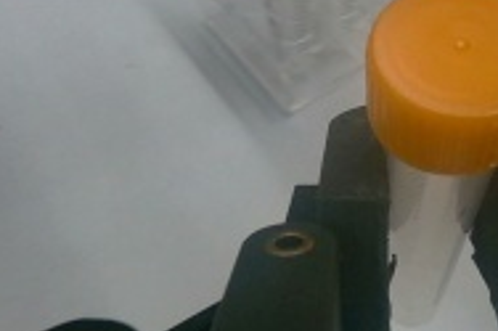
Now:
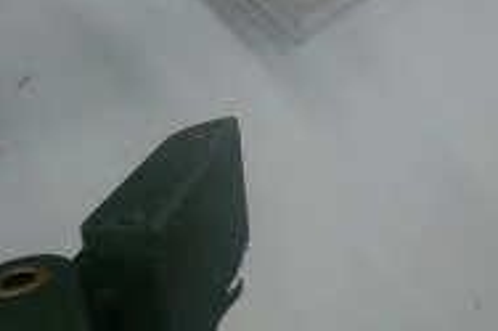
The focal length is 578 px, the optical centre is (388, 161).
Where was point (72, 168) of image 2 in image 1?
[39, 236]
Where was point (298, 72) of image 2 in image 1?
[286, 146]
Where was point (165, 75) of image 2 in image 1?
[145, 138]
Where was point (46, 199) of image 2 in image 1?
[7, 271]
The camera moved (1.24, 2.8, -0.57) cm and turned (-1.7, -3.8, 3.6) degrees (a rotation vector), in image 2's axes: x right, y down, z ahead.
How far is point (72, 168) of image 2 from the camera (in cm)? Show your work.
In image 1: (39, 236)
Lens distortion: small
Corrected for the turn = (39, 236) rotated by (1.7, 3.8, -3.6) degrees = (95, 236)
Shift in y = 236 - 168 = 68 px
Pixels from centre = 236 - 161 = 75 px
Depth = (focal length · move down - pixels from centre · move ahead) / shift = (578 · 2.8 - 75 · (-0.57)) / 68 = (1618.4 - (-42.75)) / 68 = 1661.15 / 68 = 24.4 cm
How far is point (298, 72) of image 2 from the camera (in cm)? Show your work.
In image 1: (286, 146)
Lens distortion: small
Corrected for the turn = (286, 146) rotated by (1.7, 3.8, -3.6) degrees = (324, 134)
Shift in y = 134 - 72 = 62 px
Pixels from centre = 134 - 161 = -27 px
Depth = (focal length · move down - pixels from centre · move ahead) / shift = (578 · 2.8 - (-27) · (-0.57)) / 62 = (1618.4 - 15.39) / 62 = 1603.01 / 62 = 25.9 cm
